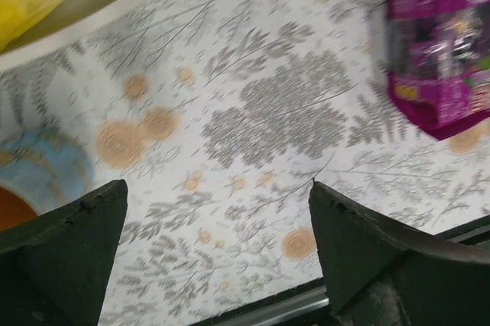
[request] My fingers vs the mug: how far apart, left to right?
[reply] Left: 11.8 centimeters.
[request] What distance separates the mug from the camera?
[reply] Around 20.4 centimeters.
